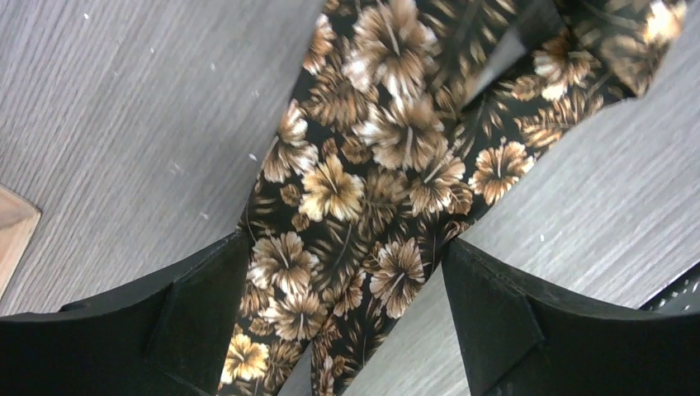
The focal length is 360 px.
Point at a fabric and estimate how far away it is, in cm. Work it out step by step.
Pixel: (394, 160)
Opposite edges: (307, 53), (475, 221)
Apparent size = sqrt((475 - 307)^2 + (221 - 53)^2) = 238 px
Real size: about 8.7 cm
Distance = focal length * real size / apparent size = 360 * 8.7 / 238 = 13.2 cm
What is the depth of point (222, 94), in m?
0.138
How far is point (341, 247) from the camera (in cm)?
14.0
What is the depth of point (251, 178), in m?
0.147
